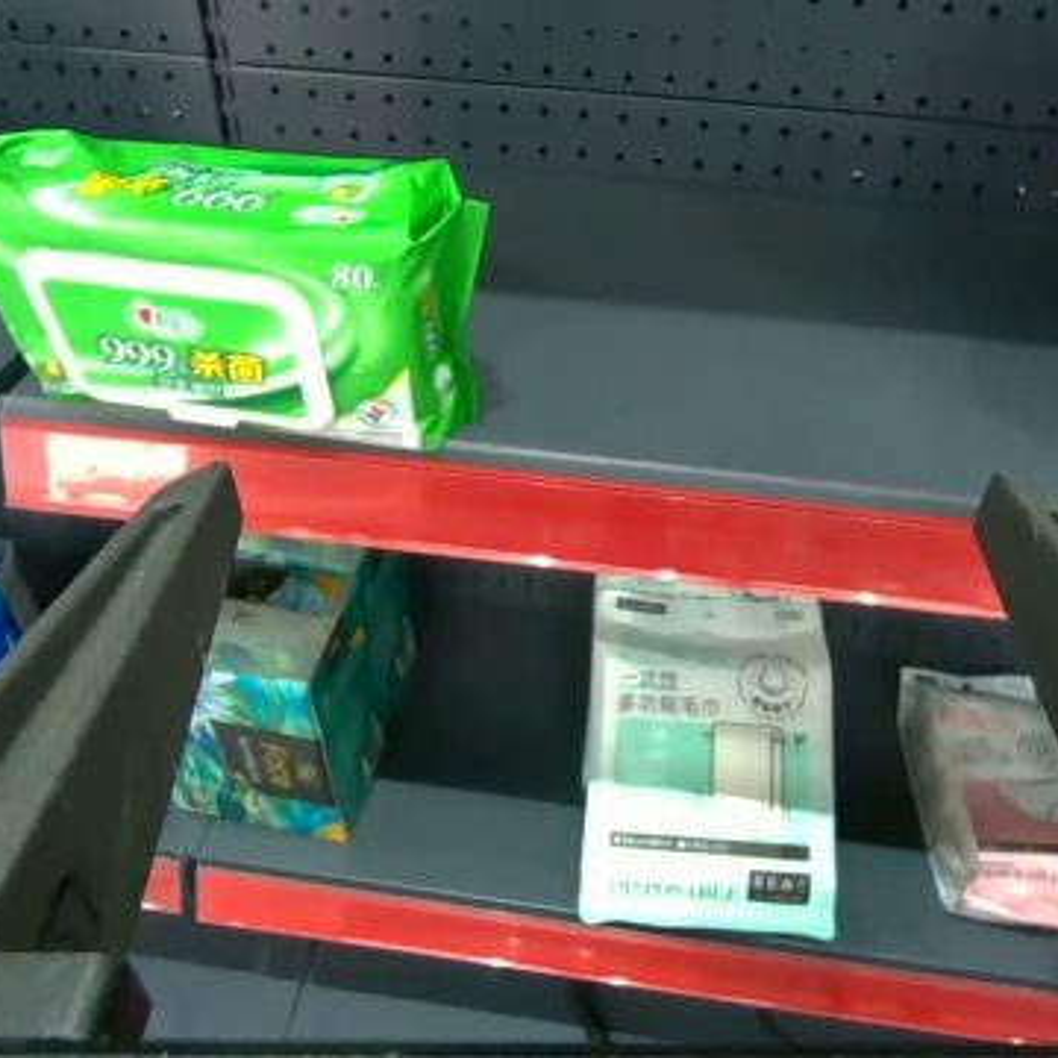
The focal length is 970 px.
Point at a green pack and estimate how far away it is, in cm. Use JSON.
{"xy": [233, 283], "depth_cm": 32.0}
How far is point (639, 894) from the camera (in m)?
0.614
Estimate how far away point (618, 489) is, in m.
0.371
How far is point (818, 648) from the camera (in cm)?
67.5
